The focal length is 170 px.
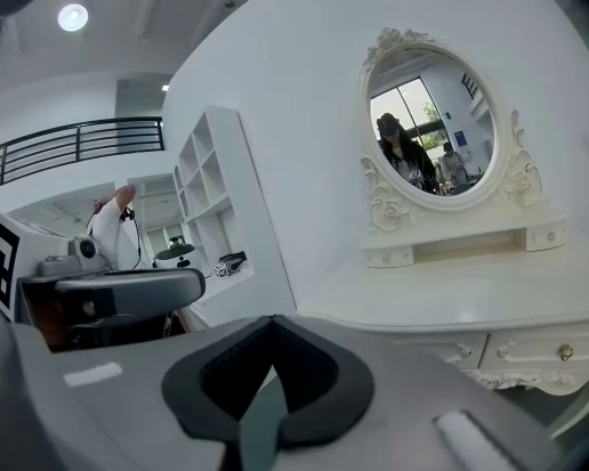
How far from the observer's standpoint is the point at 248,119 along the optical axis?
3.297 ft

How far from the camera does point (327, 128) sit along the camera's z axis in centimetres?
72.5

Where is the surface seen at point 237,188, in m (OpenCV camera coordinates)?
(-0.340, -0.285, 0.978)

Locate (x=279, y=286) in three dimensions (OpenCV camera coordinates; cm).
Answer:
(-10.0, 34.9, 113.5)

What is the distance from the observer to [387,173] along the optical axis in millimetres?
585

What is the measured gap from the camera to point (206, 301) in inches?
30.06

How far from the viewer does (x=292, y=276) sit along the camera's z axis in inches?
45.57

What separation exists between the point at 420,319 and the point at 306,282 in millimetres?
805

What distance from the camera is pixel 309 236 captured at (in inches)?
38.68

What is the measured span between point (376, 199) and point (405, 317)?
17.80 inches

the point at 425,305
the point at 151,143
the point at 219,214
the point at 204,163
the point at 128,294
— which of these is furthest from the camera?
the point at 151,143

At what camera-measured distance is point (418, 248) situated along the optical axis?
546 millimetres

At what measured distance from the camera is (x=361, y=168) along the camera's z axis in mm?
696

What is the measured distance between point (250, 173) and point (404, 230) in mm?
927

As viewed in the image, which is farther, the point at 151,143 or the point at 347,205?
the point at 151,143

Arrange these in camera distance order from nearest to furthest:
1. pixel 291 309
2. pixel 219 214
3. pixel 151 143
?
pixel 291 309 < pixel 219 214 < pixel 151 143

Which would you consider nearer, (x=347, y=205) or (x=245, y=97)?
(x=347, y=205)

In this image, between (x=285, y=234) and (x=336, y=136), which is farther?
(x=285, y=234)

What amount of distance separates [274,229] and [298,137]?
59.9 centimetres

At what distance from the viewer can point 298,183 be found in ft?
3.034

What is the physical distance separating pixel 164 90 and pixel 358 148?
438.7cm

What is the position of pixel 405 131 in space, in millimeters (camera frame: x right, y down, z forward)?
(424, -379, 529)

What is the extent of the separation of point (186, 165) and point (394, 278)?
66.62 inches
